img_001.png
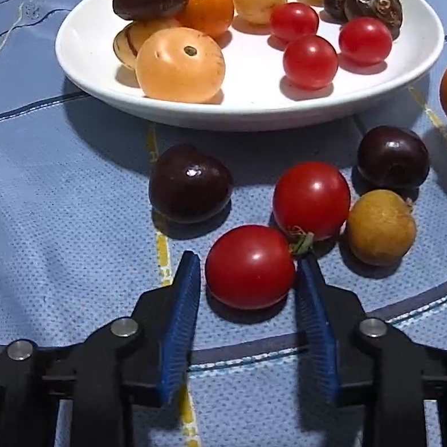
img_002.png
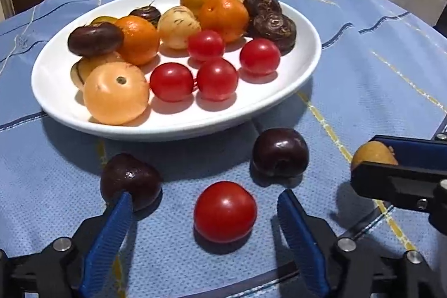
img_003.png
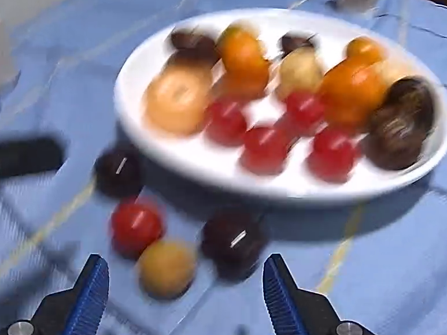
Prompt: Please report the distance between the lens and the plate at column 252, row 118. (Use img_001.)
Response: The camera is 5.3 inches from the plate at column 252, row 118.

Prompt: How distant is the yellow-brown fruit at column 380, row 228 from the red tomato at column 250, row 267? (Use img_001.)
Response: Roughly 1.9 inches.

